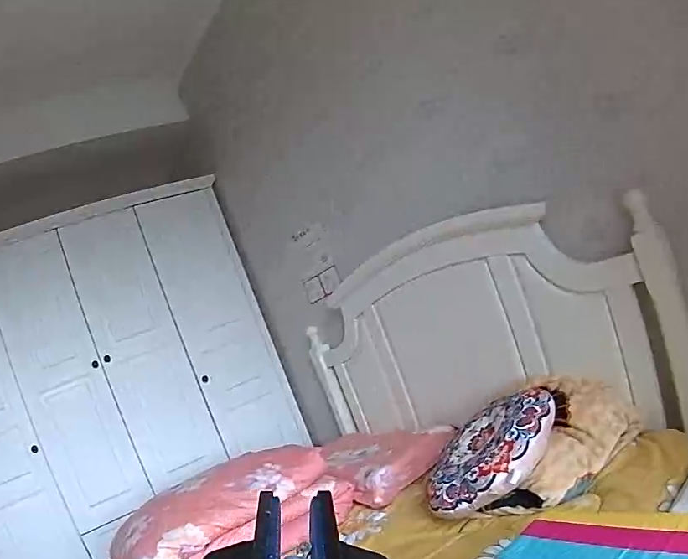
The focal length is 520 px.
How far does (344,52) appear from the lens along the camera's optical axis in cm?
168.5

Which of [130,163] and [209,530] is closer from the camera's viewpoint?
[209,530]

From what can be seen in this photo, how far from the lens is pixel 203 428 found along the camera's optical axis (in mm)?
2280

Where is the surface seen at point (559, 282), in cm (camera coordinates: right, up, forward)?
(54.8, 1.2, 124.2)

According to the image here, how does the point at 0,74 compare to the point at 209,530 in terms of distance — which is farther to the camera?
the point at 0,74

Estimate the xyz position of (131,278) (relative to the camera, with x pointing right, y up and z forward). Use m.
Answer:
(-0.999, 0.029, 2.309)

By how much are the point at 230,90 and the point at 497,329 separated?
1.681m

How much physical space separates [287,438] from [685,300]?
1.996 metres

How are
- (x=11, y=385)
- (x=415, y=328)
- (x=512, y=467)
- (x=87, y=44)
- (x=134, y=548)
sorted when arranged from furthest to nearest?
(x=87, y=44) > (x=11, y=385) > (x=415, y=328) > (x=134, y=548) > (x=512, y=467)

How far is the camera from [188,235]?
251.8 centimetres

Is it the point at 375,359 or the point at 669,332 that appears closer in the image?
the point at 669,332

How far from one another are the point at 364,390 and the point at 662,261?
130.6 centimetres

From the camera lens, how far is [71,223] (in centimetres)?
223.0

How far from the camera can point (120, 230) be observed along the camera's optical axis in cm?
234.7

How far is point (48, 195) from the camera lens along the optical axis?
8.468 feet

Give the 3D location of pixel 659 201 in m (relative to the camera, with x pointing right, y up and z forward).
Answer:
(0.715, 0.209, 1.015)

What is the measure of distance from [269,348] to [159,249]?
74.2cm

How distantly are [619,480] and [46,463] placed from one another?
2129 millimetres

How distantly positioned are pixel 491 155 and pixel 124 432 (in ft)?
6.107

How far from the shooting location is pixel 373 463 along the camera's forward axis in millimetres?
1563

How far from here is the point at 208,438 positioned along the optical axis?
2.278 meters

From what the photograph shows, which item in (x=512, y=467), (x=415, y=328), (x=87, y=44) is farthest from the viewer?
(x=87, y=44)

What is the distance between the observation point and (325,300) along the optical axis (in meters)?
2.169
